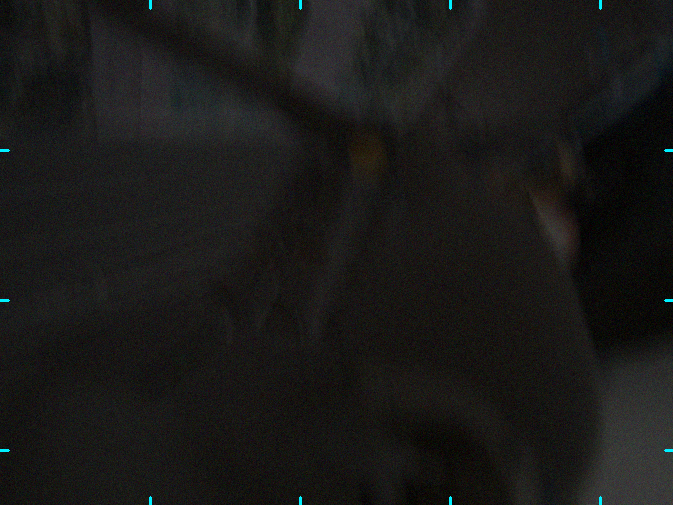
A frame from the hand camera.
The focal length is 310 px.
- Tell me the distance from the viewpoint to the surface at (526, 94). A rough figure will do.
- 156cm
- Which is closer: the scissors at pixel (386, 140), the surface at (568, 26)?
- The scissors at pixel (386, 140)
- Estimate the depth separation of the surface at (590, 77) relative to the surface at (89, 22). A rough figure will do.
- 91cm
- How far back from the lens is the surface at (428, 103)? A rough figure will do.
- 184cm
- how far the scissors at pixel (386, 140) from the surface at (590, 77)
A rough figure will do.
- 191cm
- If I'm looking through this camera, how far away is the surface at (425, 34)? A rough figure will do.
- 86cm
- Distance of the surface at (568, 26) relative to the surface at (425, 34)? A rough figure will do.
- 105cm
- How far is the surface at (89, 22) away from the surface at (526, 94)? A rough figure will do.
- 179cm
